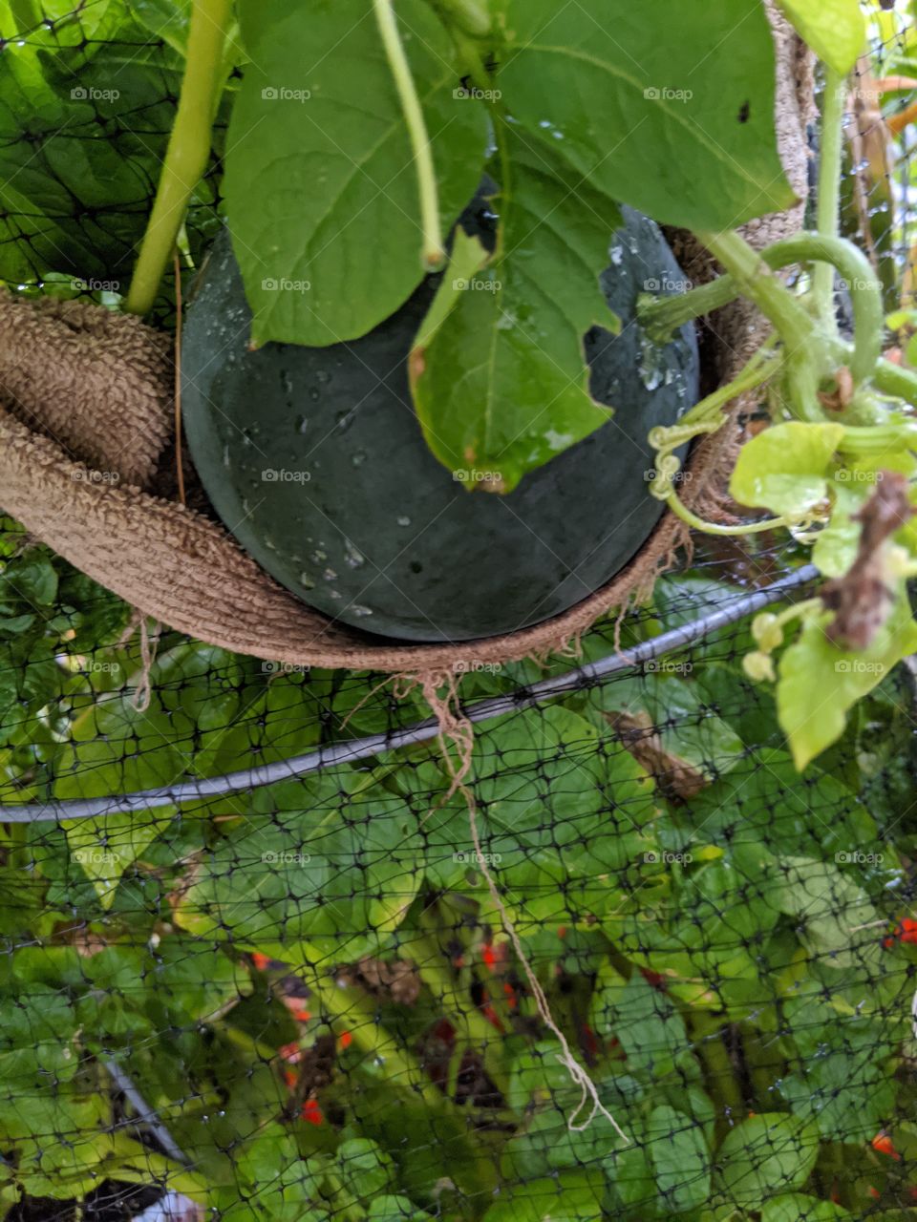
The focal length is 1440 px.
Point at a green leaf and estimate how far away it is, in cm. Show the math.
Position in the image: (518, 331)
Opposite edges: (474, 489), (558, 178)
Size in pixels = sqrt((558 - 474)^2 + (489 - 178)^2) = 322 px
Physical size: about 11.0 cm
Distance from the camera = focal length * physical size / size in pixels = 1440 * 11.0 / 322 = 49.2 cm
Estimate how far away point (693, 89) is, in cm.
47.0
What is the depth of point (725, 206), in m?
0.480
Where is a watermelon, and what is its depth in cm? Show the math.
Position in the image: (384, 481)
Opposite edges: (193, 456), (649, 467)
Size in pixels = sqrt((649 - 193)^2 + (467 - 456)^2) = 456 px
Physical size: about 17.1 cm
Distance from the camera = focal length * physical size / size in pixels = 1440 * 17.1 / 456 = 54.0 cm
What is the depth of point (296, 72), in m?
0.475
